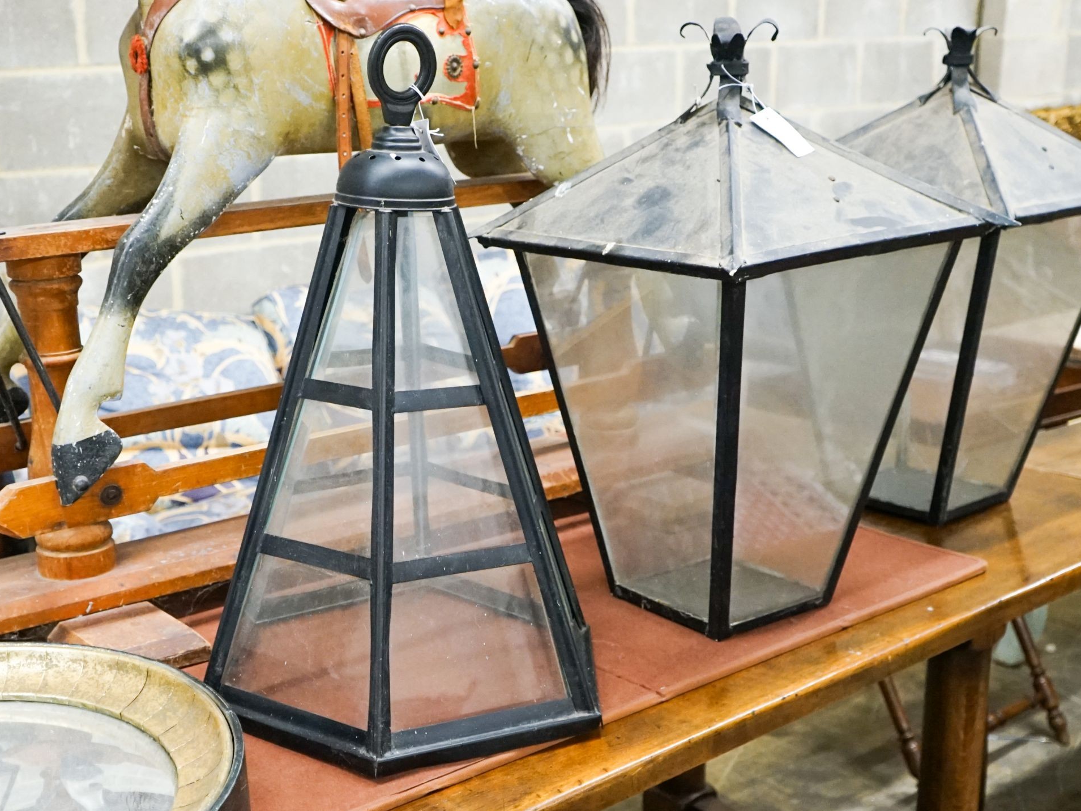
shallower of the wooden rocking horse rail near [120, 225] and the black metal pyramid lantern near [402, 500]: The black metal pyramid lantern
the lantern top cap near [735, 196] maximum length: 57.1 cm
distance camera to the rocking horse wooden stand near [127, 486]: 261.7 cm
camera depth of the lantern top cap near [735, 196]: 227.9 cm
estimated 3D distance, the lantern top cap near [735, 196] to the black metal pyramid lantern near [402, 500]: 49.9 cm
